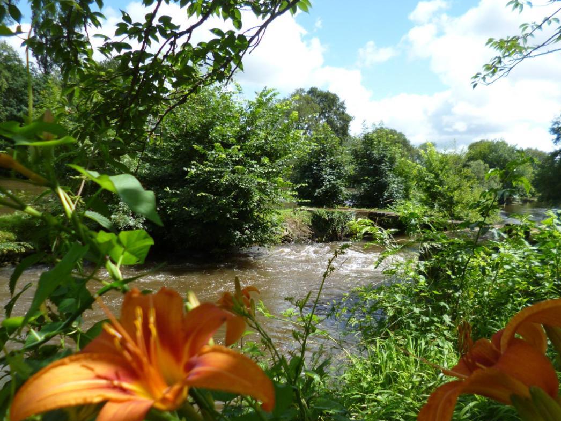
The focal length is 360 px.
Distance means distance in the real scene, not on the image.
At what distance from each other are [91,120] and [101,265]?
1829mm

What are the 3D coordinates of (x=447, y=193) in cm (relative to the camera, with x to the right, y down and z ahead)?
(501, -51, 1063)

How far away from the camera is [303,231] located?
544 inches

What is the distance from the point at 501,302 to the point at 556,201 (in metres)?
20.0

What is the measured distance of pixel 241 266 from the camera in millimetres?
10471

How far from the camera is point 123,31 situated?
7.62ft

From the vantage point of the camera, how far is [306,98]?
44017mm

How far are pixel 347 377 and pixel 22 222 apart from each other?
10215 mm

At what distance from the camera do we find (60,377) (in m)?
0.36

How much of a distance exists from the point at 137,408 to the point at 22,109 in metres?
34.9

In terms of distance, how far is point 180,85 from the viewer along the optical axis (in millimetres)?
2542

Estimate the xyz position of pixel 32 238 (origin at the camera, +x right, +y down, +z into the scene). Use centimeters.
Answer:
(-56, 7, 84)

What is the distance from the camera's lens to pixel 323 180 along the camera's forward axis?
57.4 feet

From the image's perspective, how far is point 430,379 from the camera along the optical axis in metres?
2.64

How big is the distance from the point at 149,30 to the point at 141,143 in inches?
26.9

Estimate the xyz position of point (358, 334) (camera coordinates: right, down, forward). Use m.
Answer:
(1.07, 1.70, 4.82)

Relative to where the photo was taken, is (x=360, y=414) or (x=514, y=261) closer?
(x=360, y=414)

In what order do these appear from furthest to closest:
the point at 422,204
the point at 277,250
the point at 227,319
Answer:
the point at 277,250 → the point at 422,204 → the point at 227,319

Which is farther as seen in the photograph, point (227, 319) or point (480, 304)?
point (480, 304)

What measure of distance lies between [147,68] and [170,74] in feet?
0.57

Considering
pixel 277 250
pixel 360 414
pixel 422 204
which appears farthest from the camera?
pixel 277 250

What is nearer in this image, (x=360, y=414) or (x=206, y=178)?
(x=360, y=414)

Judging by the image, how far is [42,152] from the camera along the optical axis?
1.82 ft
